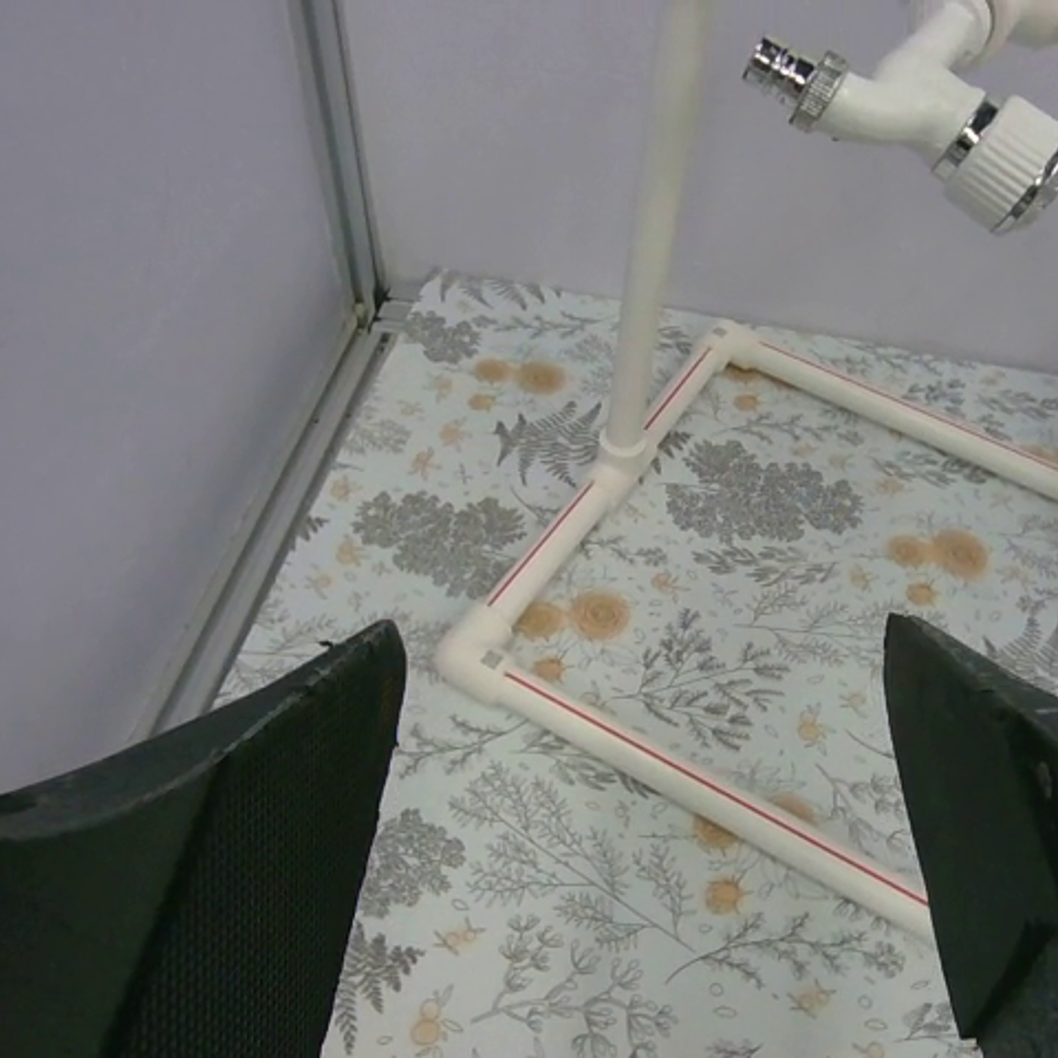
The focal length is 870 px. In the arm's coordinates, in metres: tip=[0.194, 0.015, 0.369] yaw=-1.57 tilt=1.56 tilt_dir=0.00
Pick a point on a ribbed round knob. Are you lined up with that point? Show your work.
Ribbed round knob: at (1010, 175)
Where the gripper would land if it went straight down: (579, 1031)
Gap right in the picture ≈ 0.114 m
Gap up in the picture ≈ 0.178 m
Picture right, in the arm's axes = (cos(yaw), sin(yaw)) = (cos(-1.57), sin(-1.57)) = (0.001, -1.000)
Picture up, in the arm's axes = (-sin(yaw), cos(yaw)) = (1.000, 0.001)
Move = gap right × picture right + gap up × picture up = 0.114 × (0.001, -1.000) + 0.178 × (1.000, 0.001) = (0.178, -0.114) m
Goal = tip + move = (0.194, 0.015) + (0.178, -0.114) = (0.372, -0.099) m
Length of the move = √(0.178² + (-0.114)²) = 0.211 m
Lined up (within 0.02 m)? 0.211 ≥ 0.02, so no
